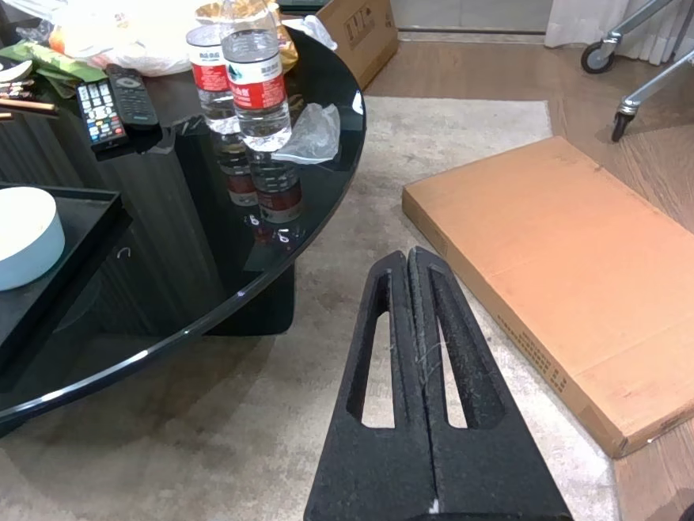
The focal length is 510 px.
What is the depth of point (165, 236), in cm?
55.7
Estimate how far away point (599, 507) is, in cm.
75.3
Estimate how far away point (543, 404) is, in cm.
87.3
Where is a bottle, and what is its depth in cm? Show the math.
Pixel: (251, 52)
Edges: (228, 78), (281, 71)
Apparent span = √((281 - 228)² + (78 - 71)²) = 53 px
True span ≈ 6.3 cm
Depth = focal length · true span / apparent span = 510 · 6.3 / 53 = 60.6 cm
